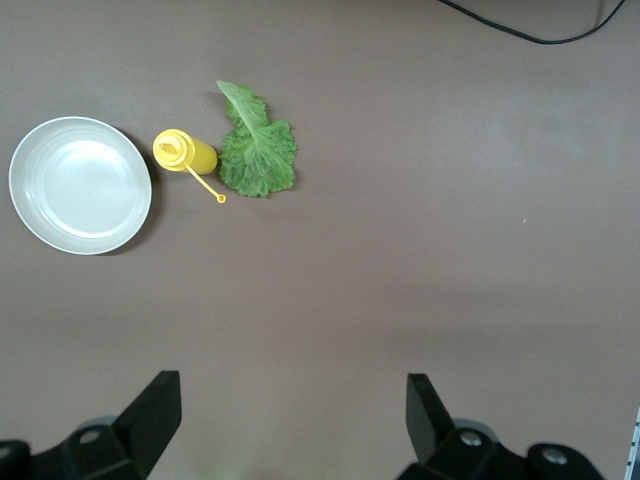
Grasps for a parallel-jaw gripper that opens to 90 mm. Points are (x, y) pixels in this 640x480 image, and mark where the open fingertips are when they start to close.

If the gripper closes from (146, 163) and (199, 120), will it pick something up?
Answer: Yes

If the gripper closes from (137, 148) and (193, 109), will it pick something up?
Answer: No

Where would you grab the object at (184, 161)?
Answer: [[149, 171], [213, 142]]

